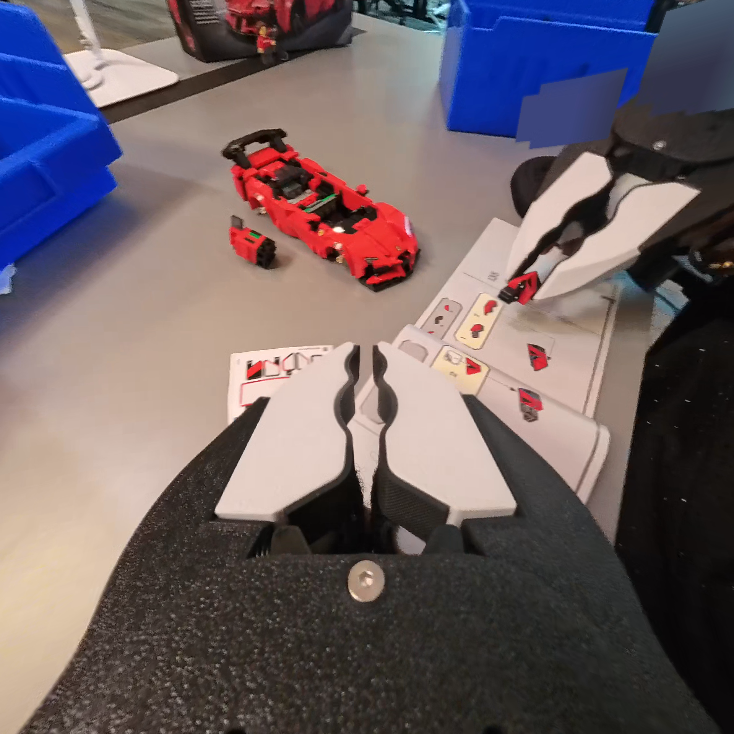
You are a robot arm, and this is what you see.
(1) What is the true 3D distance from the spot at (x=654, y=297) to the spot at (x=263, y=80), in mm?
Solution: The distance is about 549 mm.
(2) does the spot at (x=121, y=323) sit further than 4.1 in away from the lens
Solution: yes
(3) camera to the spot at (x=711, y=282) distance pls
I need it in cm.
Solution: Maybe 27.0 cm.
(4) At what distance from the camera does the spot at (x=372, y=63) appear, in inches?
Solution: Somewhere near 19.9 in.
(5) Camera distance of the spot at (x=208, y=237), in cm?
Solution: 25.8 cm or so.
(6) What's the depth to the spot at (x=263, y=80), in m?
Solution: Around 0.435 m.
